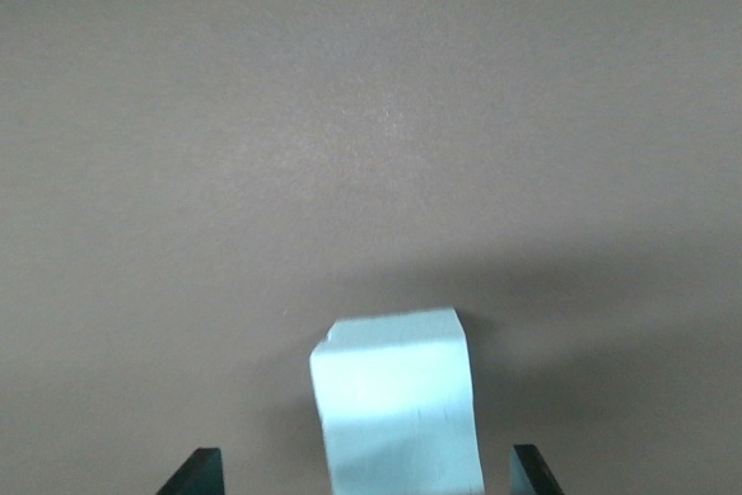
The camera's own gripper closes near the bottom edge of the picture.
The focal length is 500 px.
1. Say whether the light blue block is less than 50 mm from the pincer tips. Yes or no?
Yes.
